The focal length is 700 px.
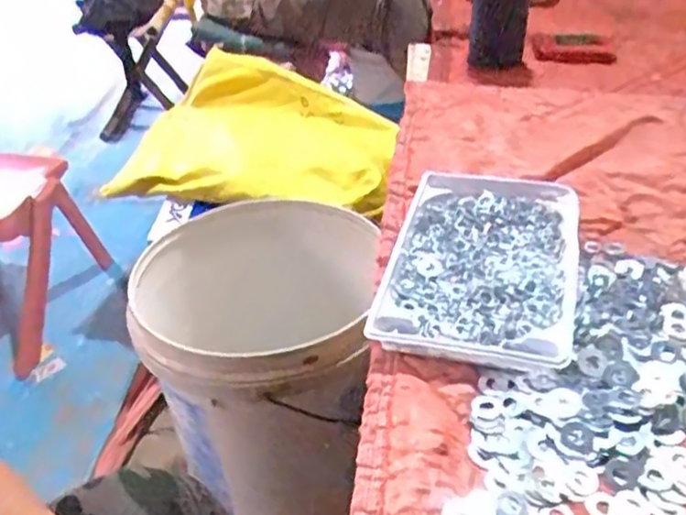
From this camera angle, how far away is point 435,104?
78.5 centimetres

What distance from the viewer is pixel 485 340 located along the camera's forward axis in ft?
1.72

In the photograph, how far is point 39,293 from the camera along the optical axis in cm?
116.5

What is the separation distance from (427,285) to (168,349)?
11.19 inches

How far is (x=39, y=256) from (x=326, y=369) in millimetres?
659

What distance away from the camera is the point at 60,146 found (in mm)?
1601

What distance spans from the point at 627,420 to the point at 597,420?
1.9 cm

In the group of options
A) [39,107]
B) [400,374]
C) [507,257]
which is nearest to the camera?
[400,374]

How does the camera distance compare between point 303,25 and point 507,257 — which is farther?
point 303,25

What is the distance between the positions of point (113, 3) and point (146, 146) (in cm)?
43.8

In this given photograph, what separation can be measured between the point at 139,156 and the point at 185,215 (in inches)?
7.00

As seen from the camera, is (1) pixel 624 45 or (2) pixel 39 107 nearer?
(1) pixel 624 45

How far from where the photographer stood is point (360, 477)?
0.47 metres

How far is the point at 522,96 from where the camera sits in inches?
31.24

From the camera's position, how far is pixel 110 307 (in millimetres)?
1274

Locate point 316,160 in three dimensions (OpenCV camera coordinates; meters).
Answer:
(-0.037, -0.134, 0.979)

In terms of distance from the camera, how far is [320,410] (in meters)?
0.72

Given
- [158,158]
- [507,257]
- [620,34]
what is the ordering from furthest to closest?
[158,158] → [620,34] → [507,257]

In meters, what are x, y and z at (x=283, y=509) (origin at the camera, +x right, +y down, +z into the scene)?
(-0.071, 0.302, 0.843)

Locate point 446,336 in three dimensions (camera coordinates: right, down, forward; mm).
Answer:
(78, 59, 527)

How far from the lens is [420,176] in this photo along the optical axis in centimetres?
68.6

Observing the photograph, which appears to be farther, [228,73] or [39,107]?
[39,107]

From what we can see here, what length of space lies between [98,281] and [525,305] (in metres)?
0.95
